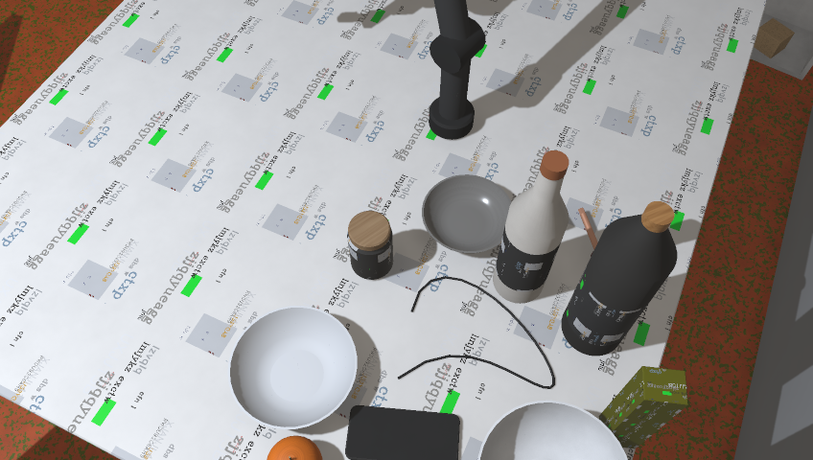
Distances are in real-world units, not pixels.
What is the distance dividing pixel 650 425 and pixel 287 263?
55.4 cm

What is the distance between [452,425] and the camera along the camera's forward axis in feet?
3.024

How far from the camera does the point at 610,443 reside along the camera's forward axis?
0.862m

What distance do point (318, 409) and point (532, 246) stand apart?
0.354m

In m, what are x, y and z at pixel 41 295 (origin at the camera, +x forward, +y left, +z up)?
(1.026, 0.538, -0.097)

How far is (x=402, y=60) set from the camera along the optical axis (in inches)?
49.80

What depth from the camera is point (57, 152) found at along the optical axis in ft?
3.801

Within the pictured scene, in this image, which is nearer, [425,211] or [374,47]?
[425,211]

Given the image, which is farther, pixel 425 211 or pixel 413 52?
pixel 413 52

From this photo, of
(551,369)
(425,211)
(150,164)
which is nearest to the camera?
(551,369)

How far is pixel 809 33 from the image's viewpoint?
217.7 centimetres

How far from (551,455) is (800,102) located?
164.7 cm

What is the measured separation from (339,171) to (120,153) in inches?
14.52

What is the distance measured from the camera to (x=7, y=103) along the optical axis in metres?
2.046

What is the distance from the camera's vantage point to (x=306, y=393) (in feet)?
3.109

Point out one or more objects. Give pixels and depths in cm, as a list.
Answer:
- bowl (292, 367): 96.6 cm
- jar (370, 244): 95.2 cm

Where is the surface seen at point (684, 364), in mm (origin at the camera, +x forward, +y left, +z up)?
(1641, -655, -318)

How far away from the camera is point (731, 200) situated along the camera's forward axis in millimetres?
1875
